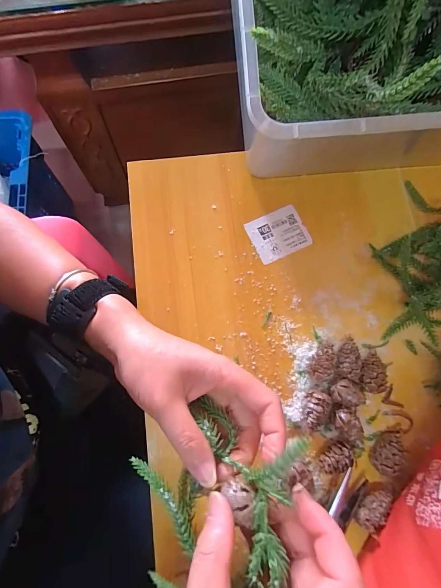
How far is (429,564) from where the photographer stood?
0.731ft

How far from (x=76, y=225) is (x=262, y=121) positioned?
237 mm

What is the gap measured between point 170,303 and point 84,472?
0.315m

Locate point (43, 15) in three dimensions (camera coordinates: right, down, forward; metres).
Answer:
(-0.208, -0.326, 0.332)

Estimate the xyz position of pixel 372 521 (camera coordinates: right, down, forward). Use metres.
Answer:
(0.120, 0.183, 0.272)

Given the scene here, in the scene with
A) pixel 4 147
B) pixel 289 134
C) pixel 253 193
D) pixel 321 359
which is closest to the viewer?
pixel 289 134

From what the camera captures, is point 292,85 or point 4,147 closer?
point 292,85

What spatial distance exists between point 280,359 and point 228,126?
49.6 cm

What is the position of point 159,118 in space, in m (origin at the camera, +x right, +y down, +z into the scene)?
(-0.120, -0.334, 0.565)

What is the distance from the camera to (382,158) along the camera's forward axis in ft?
1.097

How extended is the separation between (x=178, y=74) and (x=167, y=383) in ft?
1.688

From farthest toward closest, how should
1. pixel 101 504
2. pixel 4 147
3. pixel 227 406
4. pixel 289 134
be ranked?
pixel 4 147, pixel 101 504, pixel 227 406, pixel 289 134

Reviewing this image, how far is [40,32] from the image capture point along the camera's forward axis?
0.355 m

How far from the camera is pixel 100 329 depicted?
0.708 feet

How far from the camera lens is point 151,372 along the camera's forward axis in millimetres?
194

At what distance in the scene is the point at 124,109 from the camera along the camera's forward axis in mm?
526

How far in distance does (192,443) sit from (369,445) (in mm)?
196

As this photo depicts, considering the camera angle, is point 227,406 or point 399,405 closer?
point 227,406

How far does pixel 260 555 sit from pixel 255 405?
2.91 inches

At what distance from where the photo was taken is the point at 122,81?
1.571 ft

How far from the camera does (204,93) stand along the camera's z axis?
1.725 ft

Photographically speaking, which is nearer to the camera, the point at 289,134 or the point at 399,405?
the point at 289,134

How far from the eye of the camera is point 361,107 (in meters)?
0.216
